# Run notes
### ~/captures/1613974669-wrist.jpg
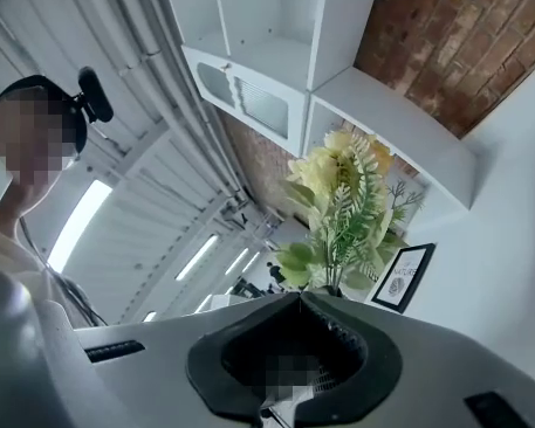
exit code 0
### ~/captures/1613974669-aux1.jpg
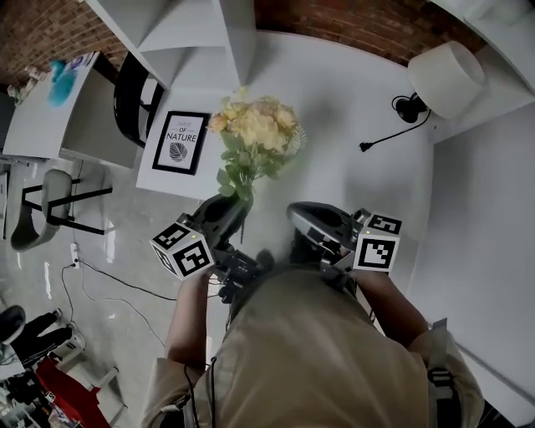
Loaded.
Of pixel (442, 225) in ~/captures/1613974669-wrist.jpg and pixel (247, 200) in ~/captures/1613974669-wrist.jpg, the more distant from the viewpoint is pixel (247, 200) in ~/captures/1613974669-wrist.jpg.
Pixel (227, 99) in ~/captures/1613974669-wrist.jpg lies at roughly 68 cm from the camera.
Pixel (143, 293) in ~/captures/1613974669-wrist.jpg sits 299 cm from the camera.
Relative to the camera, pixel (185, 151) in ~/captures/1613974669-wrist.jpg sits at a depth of 218 cm.
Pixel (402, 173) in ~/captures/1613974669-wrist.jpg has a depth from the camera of 56 cm.
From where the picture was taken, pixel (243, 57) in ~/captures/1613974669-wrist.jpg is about 45 cm away.
